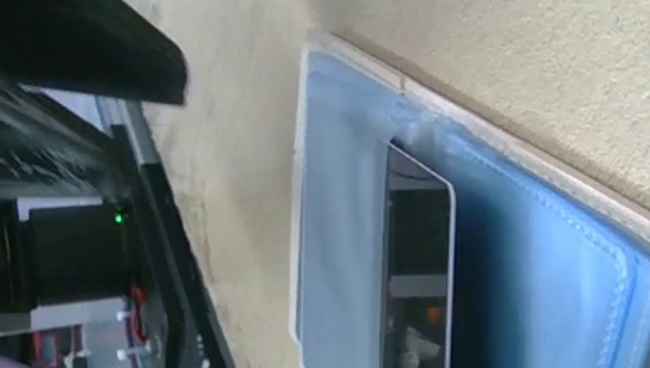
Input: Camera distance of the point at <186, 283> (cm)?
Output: 42.9 cm
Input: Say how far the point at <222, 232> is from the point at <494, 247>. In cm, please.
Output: 23.0 cm
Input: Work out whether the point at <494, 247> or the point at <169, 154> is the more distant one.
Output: The point at <169, 154>
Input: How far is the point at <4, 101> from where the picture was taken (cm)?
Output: 16.9 cm
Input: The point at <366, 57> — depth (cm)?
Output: 19.5 cm
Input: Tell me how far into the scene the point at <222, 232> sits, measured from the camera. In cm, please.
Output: 35.1 cm
